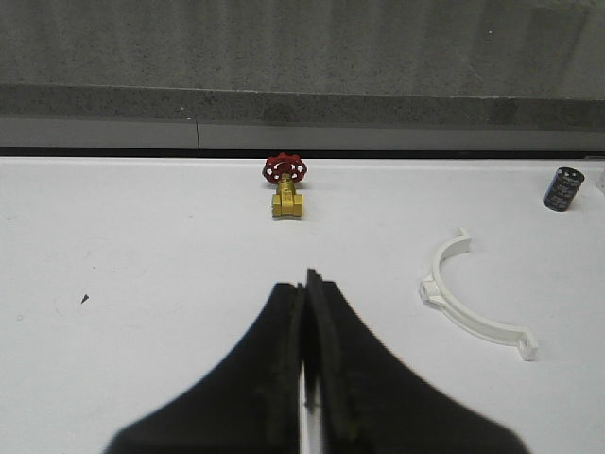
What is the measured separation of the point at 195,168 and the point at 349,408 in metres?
0.541

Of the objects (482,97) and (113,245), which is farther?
(482,97)

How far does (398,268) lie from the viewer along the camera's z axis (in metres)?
0.469

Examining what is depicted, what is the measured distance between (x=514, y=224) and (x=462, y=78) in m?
0.204

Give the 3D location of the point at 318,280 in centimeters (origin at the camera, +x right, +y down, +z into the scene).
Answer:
(0.4, 1.9, 12.1)

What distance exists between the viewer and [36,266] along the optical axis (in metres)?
0.441

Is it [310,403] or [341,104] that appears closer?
[310,403]

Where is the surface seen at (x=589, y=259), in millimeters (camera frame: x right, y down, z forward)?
(301, 56, 492)

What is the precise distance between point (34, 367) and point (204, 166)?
0.971ft

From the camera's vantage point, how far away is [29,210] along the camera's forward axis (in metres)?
0.500

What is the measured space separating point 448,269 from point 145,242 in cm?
30.9

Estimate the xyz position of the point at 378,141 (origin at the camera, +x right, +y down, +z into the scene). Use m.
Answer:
(0.100, -0.086, 0.615)

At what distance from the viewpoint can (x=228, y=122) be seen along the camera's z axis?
1.903 feet

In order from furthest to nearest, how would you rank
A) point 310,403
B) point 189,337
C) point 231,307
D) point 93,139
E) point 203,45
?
point 203,45 > point 93,139 > point 231,307 > point 189,337 > point 310,403

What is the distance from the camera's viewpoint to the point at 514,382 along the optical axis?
0.375 meters

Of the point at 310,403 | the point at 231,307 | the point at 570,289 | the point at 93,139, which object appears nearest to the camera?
the point at 310,403

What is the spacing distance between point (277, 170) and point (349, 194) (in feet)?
0.300

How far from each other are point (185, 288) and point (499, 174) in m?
0.424

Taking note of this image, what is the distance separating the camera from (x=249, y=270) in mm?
454

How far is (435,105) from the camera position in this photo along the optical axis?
1.863 feet

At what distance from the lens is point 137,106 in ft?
1.790

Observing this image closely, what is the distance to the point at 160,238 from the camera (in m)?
0.480

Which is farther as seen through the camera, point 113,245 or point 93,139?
point 93,139
